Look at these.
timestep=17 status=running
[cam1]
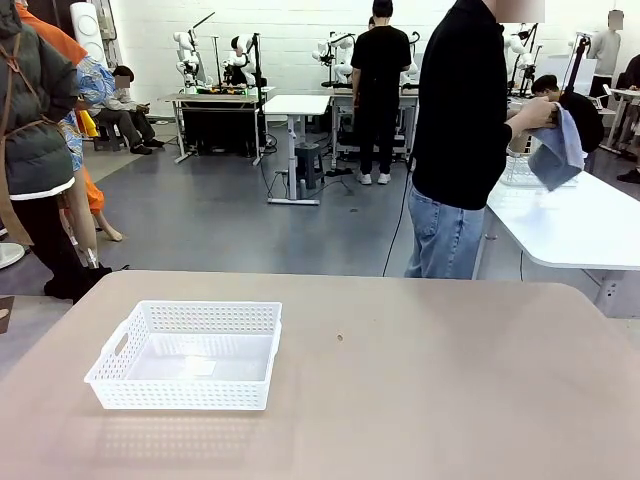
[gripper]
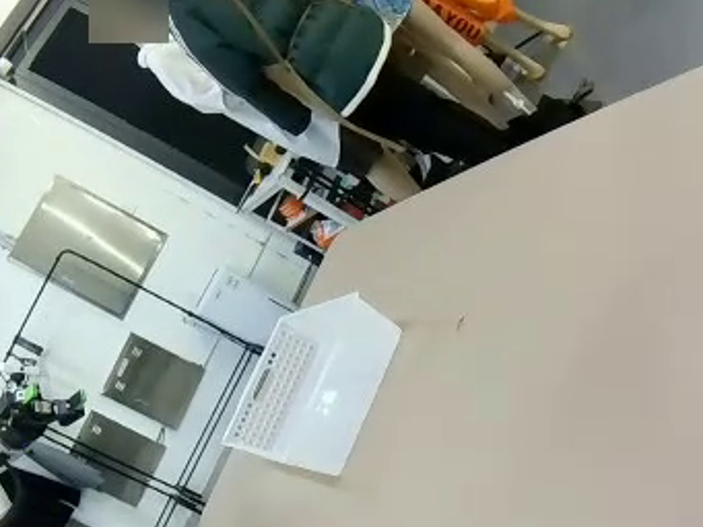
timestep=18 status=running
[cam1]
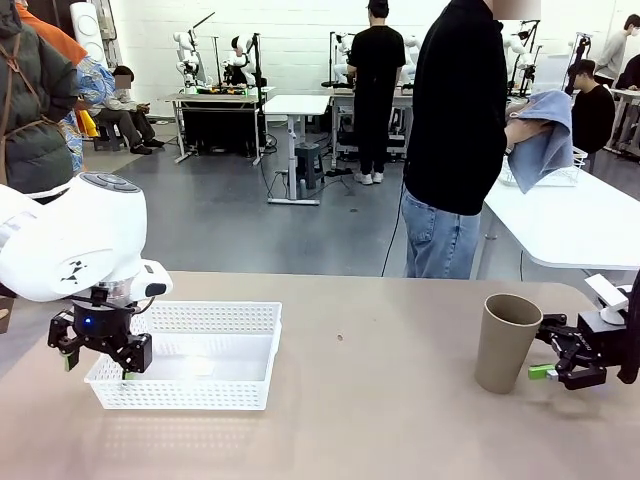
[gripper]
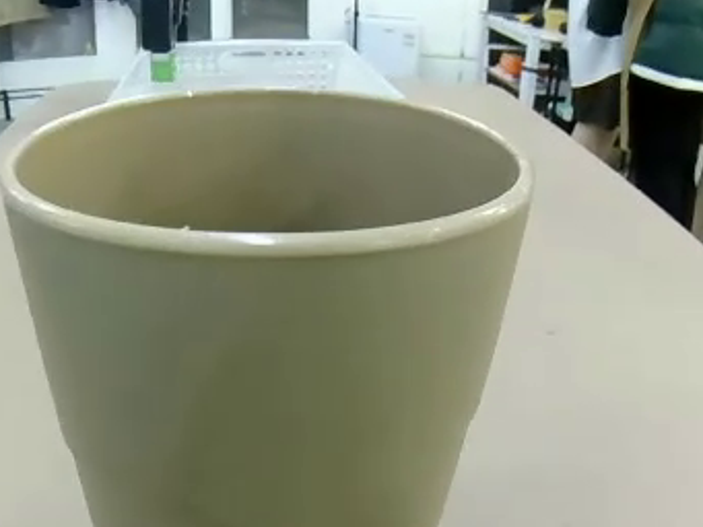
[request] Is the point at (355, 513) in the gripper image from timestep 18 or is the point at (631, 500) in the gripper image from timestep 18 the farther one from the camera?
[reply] The point at (631, 500) in the gripper image from timestep 18 is farther.
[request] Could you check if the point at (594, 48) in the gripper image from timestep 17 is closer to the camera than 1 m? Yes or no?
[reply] no
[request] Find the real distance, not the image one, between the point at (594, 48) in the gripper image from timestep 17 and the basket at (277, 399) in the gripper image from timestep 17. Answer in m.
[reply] The distance is about 2.36 m.
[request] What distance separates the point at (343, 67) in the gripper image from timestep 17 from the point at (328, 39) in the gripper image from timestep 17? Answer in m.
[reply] roughly 0.09 m
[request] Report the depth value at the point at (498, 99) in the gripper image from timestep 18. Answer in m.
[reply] Approximately 0.92 m.
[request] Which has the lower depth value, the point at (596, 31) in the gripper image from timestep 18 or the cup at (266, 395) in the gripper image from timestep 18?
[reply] The cup at (266, 395) in the gripper image from timestep 18.
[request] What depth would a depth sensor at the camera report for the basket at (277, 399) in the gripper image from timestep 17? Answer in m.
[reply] Estimated at 1.08 m.
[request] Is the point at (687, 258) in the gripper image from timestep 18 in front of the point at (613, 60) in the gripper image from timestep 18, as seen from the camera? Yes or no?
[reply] yes
